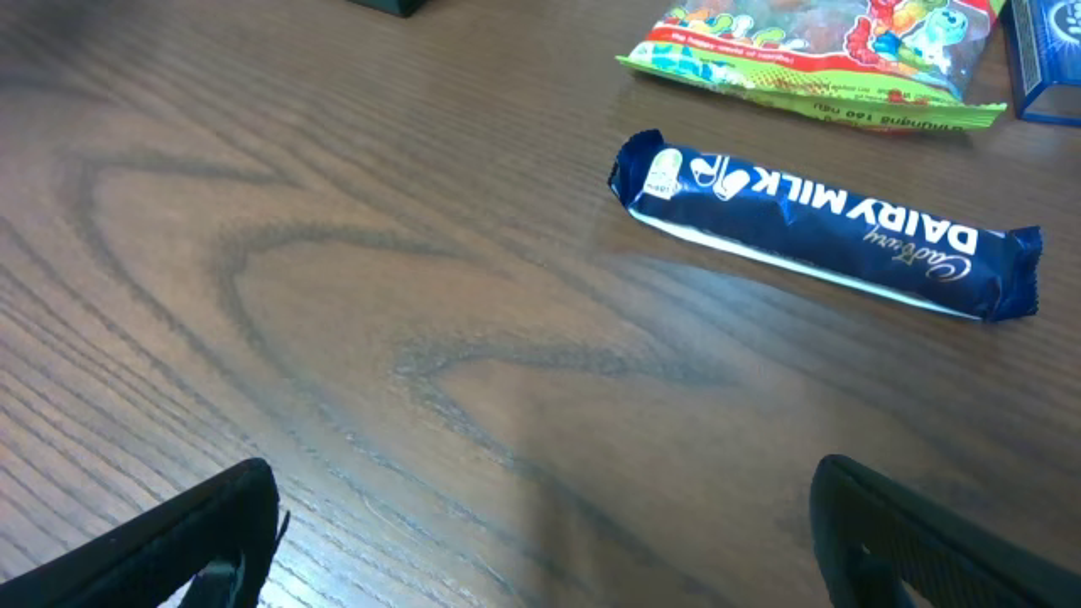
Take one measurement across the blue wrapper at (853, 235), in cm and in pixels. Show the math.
True size: about 14.2 cm
Endpoints: (612, 174), (1036, 282)
Size in pixels = sqrt((1036 - 612)^2 + (282 - 174)^2) = 438 px
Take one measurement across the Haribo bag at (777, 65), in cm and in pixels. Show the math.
True size: about 14.3 cm
Endpoints: (627, 65), (975, 65)
Size in pixels = 975 - 627 = 348 px
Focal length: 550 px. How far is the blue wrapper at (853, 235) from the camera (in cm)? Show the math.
Distance = focal length * true size / size in pixels = 550 * 14.2 / 438 = 17.8 cm
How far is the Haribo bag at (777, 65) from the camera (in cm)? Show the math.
Distance = focal length * true size / size in pixels = 550 * 14.3 / 348 = 22.6 cm
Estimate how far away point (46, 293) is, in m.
0.221
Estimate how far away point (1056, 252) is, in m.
0.201
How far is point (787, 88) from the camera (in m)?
0.223
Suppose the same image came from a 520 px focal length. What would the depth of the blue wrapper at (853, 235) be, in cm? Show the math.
Distance = focal length * true size / size in pixels = 520 * 14.2 / 438 = 16.9 cm
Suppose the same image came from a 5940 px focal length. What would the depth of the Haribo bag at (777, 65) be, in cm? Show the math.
Distance = focal length * true size / size in pixels = 5940 * 14.3 / 348 = 244.1 cm
